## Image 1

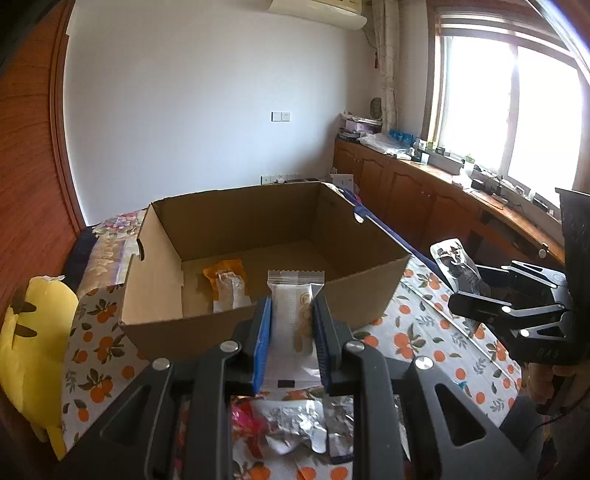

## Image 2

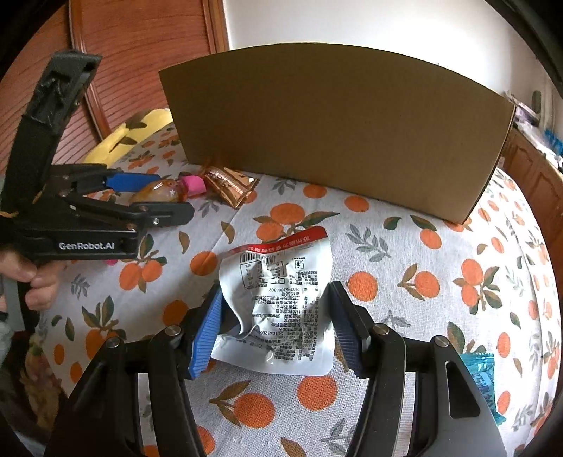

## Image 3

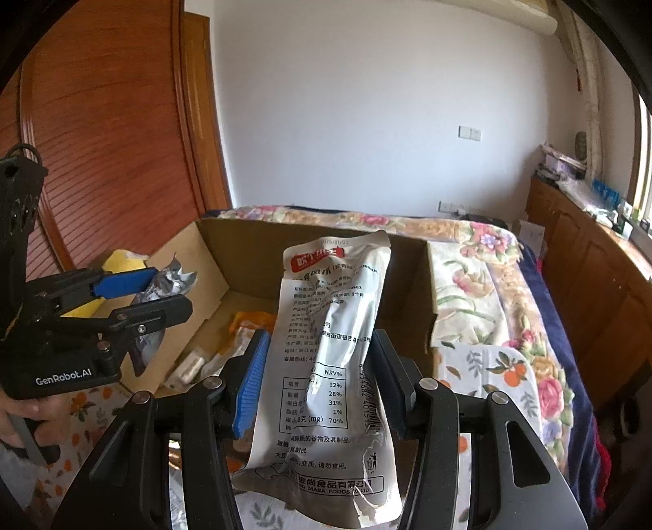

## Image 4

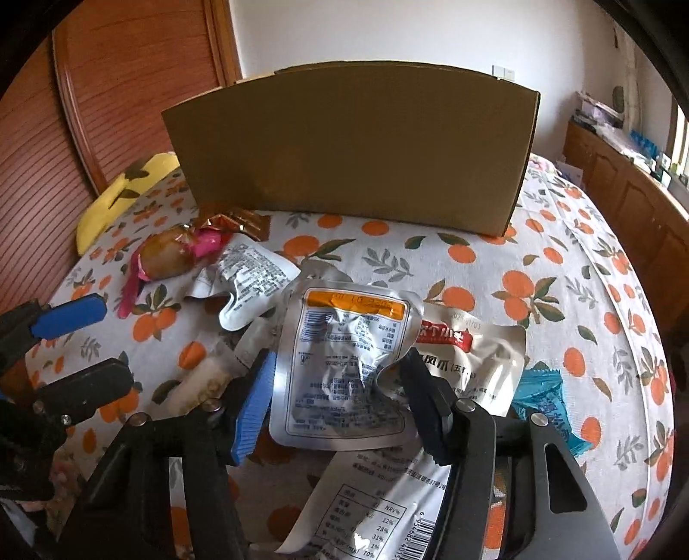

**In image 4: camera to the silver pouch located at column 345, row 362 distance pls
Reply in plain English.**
By my estimate, the silver pouch located at column 345, row 362 is 10.7 centimetres from the camera.

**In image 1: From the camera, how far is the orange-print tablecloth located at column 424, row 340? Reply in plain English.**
The camera is separated from the orange-print tablecloth located at column 424, row 340 by 27.4 centimetres.

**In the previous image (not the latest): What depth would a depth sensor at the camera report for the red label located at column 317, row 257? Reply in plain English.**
The z-distance from the camera to the red label located at column 317, row 257 is 16.0 centimetres.

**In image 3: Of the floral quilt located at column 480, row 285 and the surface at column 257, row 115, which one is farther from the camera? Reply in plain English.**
Of the surface at column 257, row 115 and the floral quilt located at column 480, row 285, the one sitting further away is the surface at column 257, row 115.

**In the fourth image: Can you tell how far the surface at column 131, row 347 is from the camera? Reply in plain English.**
From where the picture was taken, the surface at column 131, row 347 is about 14.7 centimetres away.

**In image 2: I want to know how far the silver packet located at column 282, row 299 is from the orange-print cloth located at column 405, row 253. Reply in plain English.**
A string stretched from the silver packet located at column 282, row 299 to the orange-print cloth located at column 405, row 253 would measure 9.8 centimetres.

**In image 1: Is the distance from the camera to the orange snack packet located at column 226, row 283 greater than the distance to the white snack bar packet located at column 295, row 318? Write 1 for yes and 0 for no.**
1

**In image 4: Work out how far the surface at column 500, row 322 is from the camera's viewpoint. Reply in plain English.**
The depth of the surface at column 500, row 322 is 13.7 centimetres.

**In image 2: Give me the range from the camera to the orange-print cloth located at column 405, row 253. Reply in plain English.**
The orange-print cloth located at column 405, row 253 is at a depth of 13.5 centimetres.

